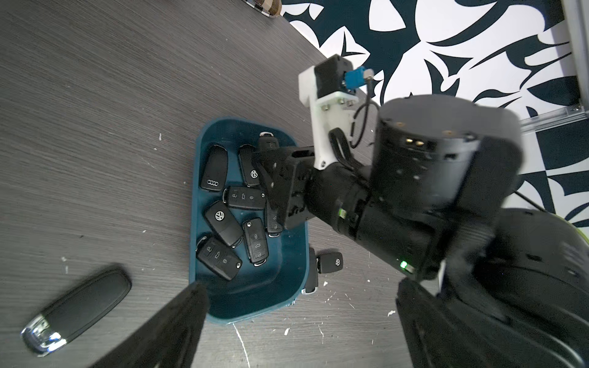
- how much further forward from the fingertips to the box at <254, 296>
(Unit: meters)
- approx. 0.128 m
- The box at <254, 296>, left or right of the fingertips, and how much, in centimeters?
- left 6.3 cm
